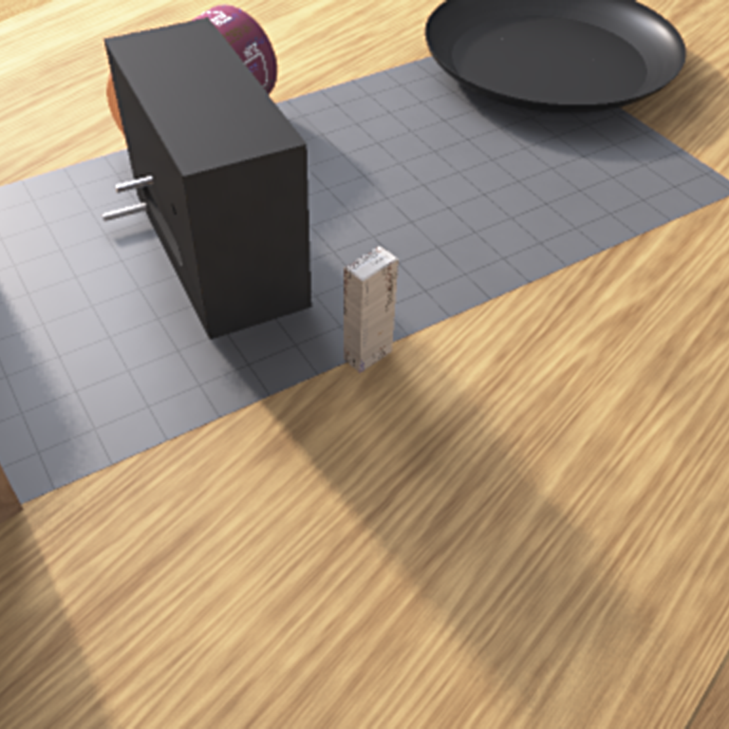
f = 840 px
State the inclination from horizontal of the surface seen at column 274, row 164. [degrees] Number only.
89

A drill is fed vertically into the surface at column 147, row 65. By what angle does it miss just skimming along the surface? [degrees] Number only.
90

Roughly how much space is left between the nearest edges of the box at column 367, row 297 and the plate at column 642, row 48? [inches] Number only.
9.8

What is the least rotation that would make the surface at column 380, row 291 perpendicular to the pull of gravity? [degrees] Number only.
90

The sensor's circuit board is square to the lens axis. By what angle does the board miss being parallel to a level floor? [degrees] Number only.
42

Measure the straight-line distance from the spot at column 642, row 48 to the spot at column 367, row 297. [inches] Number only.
17.1

